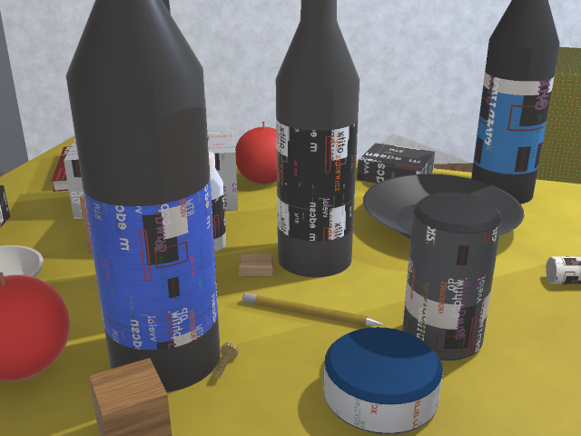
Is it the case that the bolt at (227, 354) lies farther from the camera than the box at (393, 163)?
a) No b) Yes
a
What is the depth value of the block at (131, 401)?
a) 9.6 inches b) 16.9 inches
b
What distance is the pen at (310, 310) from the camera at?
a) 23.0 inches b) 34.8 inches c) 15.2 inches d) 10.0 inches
a
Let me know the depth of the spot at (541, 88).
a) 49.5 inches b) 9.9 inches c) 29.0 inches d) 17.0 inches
c
